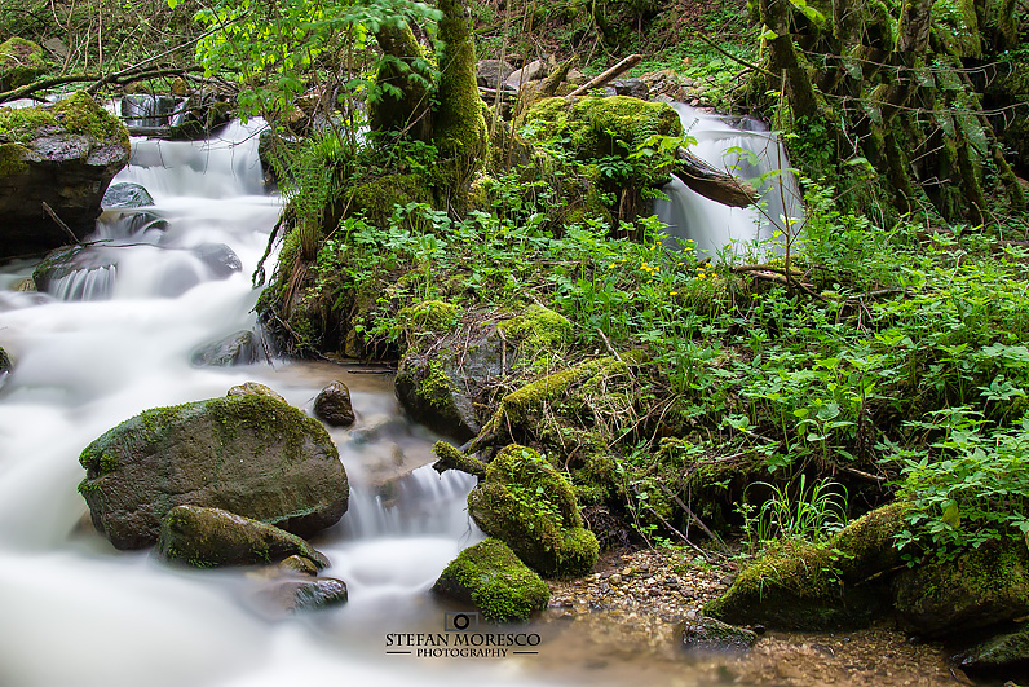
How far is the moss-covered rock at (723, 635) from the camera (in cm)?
327.1
